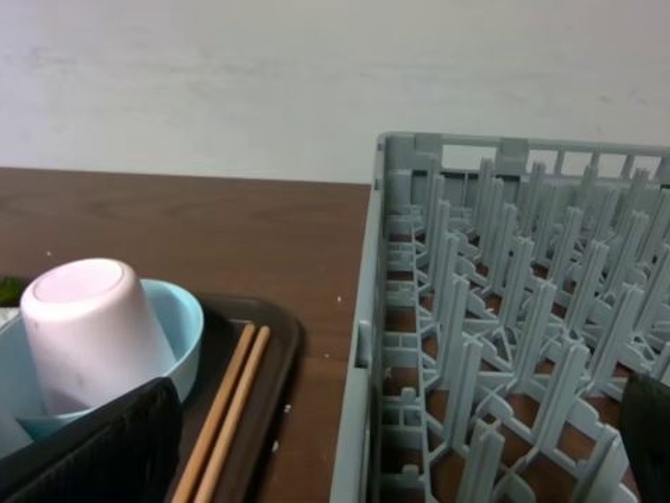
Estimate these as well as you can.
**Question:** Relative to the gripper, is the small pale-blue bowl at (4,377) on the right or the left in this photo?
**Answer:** left

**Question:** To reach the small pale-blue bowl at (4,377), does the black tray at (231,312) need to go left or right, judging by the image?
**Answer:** left

